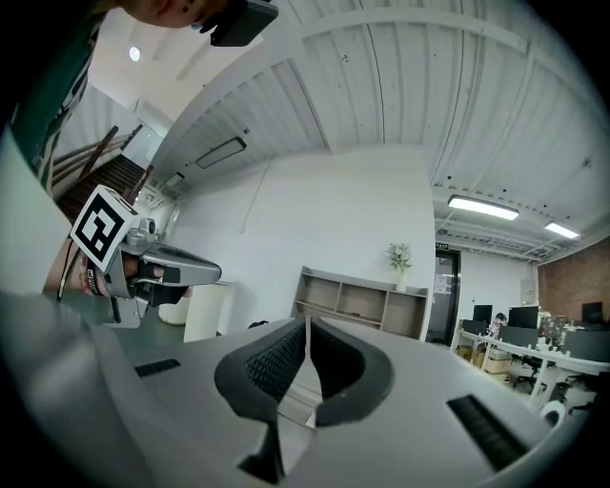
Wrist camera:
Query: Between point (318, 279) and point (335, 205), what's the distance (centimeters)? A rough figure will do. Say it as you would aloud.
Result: seventy centimetres
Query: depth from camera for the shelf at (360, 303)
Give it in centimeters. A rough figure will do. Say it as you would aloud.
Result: one hundred one centimetres
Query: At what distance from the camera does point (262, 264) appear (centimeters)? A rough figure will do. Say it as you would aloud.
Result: one hundred forty-four centimetres
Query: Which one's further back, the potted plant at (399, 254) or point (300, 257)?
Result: point (300, 257)
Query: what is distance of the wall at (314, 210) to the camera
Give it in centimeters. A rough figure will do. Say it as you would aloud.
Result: one hundred forty centimetres
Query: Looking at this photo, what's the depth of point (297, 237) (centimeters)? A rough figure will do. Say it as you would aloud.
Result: one hundred thirty-eight centimetres
